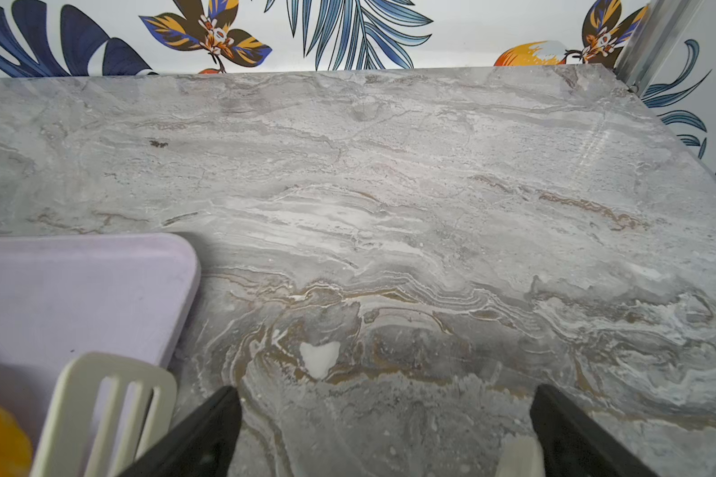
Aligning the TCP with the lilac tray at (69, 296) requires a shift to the left.
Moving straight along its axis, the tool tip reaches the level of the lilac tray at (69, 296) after 78 mm.
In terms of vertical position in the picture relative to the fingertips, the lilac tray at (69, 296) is further up.
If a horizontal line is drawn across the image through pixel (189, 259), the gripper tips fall below it.
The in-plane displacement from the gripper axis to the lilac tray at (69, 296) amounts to 192 mm to the left and 22 mm down.
